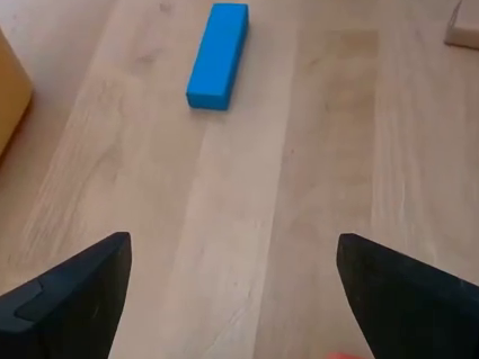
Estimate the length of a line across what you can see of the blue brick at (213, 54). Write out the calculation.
Physical size: about 2.6 cm
Opposite edges: (198, 51), (239, 60)
Apparent size = sqrt((239 - 198)^2 + (60 - 51)^2) = 42 px
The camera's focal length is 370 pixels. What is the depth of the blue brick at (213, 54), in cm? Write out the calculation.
Depth = focal length * physical size / apparent size = 370 * 2.6 / 42 = 22.9 cm
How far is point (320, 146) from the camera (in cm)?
20.3
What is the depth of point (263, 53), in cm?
23.7
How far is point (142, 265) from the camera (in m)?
0.19
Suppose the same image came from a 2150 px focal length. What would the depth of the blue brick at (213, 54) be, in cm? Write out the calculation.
Depth = focal length * physical size / apparent size = 2150 * 2.6 / 42 = 133.1 cm
